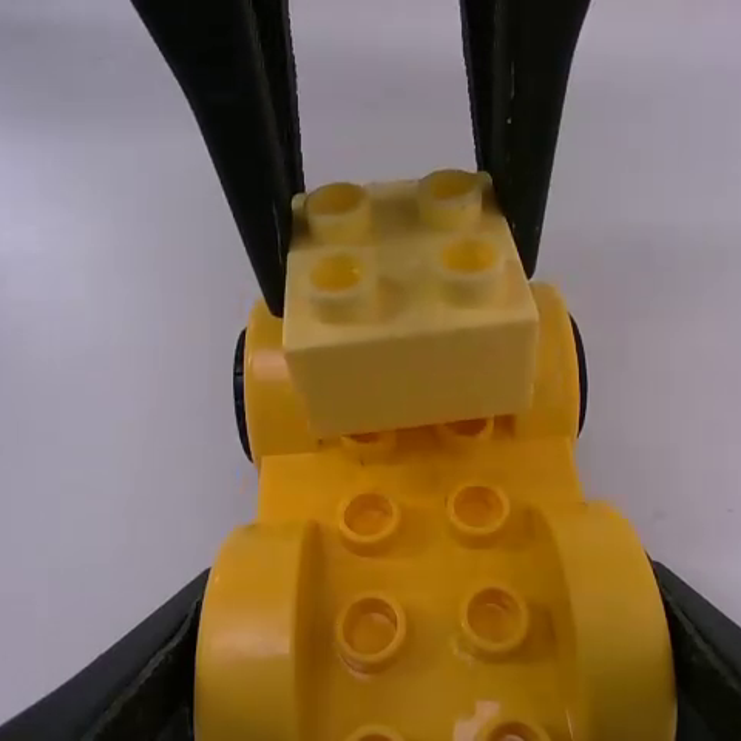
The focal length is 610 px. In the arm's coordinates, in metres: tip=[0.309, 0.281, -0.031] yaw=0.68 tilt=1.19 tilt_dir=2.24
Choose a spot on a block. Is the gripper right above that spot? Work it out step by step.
Block: at (411, 309)
Spot straight below the gripper: (436, 599)
Error right in the picture ≈ -0.004 m
Error up in the picture ≈ 0.022 m
Picture right, in the arm's axes = (cos(yaw), sin(yaw)) = (cos(0.68), sin(0.68)) = (0.778, 0.629)
Picture up, in the arm's axes = (-sin(yaw), cos(yaw)) = (-0.629, 0.778)
Move = error right · picture right + error up · picture up = -0.004 · (0.778, 0.629) + 0.022 · (-0.629, 0.778) = (-0.017, 0.015) m
Goal = tip + move = (0.309, 0.281) + (-0.017, 0.015) = (0.292, 0.296) m
Length of the move = √((-0.017)² + 0.015²) = 0.023 m
Lined up (within 0.02 m)? 0.023 ≥ 0.02, so no
